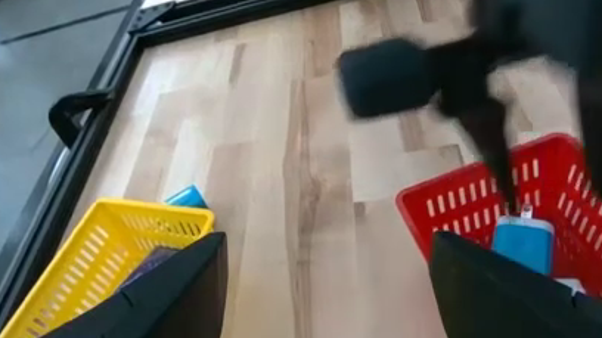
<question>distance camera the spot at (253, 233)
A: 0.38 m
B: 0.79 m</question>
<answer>A</answer>
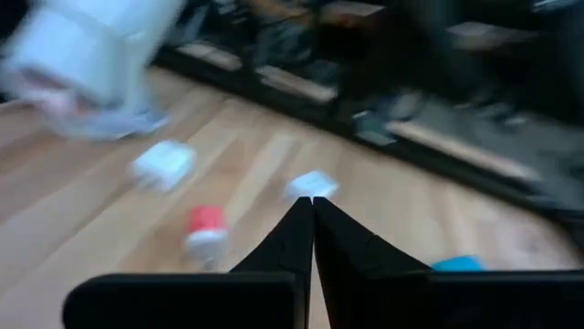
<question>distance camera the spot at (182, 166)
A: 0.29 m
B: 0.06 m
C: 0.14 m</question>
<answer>A</answer>
